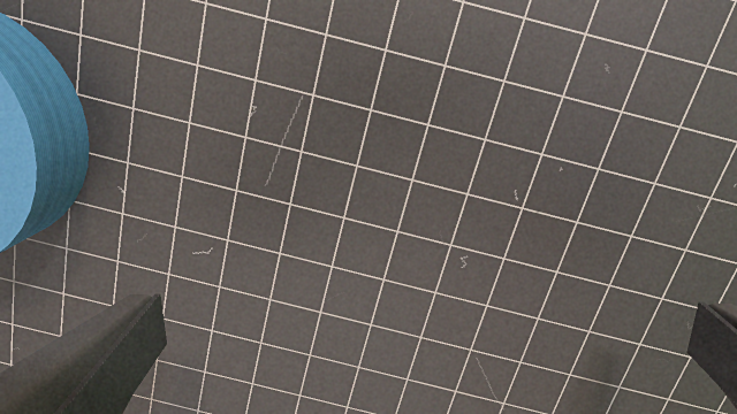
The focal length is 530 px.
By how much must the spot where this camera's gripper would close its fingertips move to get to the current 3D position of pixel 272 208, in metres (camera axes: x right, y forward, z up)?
(-0.034, 0.024, 0.022)

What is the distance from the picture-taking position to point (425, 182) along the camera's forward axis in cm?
12.2

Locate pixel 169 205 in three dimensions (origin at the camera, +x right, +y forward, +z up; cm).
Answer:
(-4.8, 12.8, 0.0)

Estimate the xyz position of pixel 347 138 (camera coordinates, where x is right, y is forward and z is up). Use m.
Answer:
(-0.005, 0.120, 0.016)

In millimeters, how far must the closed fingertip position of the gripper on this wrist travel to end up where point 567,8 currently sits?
71

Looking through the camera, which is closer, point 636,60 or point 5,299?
point 636,60

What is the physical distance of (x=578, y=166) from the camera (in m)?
0.12

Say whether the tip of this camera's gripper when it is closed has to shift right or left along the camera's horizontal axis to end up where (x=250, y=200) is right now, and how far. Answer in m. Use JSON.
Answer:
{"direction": "left", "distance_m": 0.040}

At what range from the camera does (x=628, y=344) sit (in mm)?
132

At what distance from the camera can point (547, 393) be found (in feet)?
0.45

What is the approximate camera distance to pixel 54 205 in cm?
12.0

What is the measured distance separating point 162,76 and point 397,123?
0.177ft

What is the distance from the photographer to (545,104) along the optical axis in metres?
0.12

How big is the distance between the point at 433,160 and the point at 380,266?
0.097ft

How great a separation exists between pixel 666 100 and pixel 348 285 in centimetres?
8.3

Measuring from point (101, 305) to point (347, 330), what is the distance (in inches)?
2.55

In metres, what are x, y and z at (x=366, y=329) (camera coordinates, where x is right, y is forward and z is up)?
(0.000, 0.136, -0.032)

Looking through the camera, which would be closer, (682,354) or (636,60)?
(636,60)

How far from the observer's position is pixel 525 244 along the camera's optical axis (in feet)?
0.41

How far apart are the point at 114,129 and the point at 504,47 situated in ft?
0.30

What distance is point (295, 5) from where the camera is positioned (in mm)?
112

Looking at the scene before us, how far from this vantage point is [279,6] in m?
0.11

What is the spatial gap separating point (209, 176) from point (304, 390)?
0.06m
